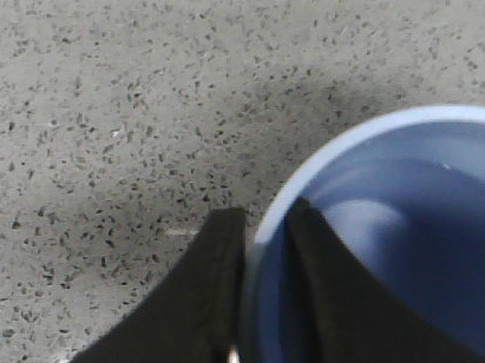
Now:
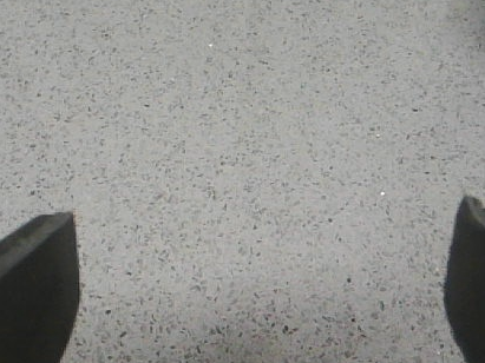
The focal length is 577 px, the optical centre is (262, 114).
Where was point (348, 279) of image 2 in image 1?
out of view
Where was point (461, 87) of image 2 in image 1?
out of view
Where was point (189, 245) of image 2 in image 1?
out of view
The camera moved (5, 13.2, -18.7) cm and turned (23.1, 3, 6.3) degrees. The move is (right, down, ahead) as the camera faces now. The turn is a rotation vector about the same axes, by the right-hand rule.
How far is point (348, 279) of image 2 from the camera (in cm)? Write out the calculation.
Match in image 1: out of view, so can't triangulate
Depth: about 29.5 cm
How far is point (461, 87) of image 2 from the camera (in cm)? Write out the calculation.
Match in image 1: out of view, so can't triangulate
Depth: about 36.8 cm
